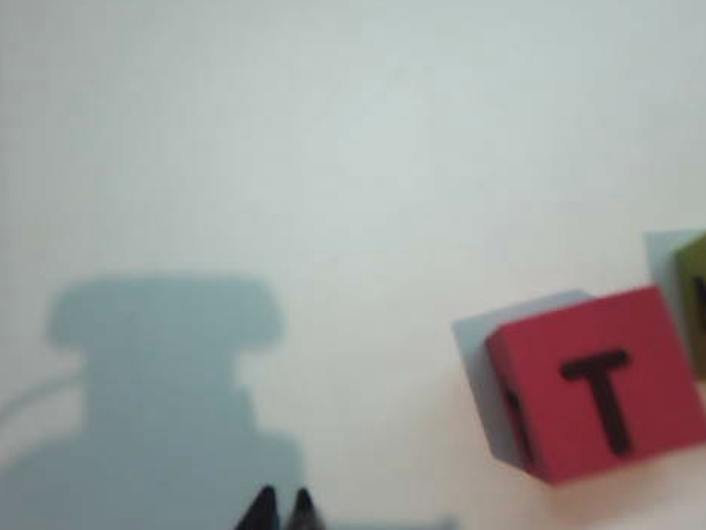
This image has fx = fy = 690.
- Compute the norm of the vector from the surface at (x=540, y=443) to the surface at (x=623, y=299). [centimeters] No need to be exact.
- Approximately 5 centimeters.
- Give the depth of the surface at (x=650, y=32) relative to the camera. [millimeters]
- Its depth is about 281 millimeters.
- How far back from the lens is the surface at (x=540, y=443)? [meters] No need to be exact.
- Approximately 0.21 meters.
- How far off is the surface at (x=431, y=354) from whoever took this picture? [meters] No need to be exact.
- I'd say 0.27 meters.
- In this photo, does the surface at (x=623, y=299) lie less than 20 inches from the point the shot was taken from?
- Yes
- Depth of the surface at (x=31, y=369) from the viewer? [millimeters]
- I'd say 283 millimeters.
